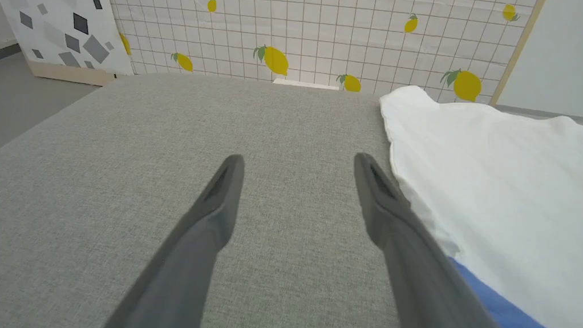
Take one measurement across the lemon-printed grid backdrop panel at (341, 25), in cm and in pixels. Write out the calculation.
Real span ≈ 125.7 cm
Edge pixels: (118, 25), (524, 25)
Span in pixels = 524 - 118 = 406 px
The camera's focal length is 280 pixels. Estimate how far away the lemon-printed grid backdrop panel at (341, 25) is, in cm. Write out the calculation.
Distance = focal length * real span / span in pixels = 280 * 125.7 / 406 = 86.7 cm
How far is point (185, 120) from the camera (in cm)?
33.5
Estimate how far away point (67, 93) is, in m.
1.118
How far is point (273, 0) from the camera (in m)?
0.823
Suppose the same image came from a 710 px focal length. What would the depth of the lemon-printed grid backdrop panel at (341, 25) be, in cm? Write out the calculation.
Distance = focal length * real span / span in pixels = 710 * 125.7 / 406 = 219.8 cm
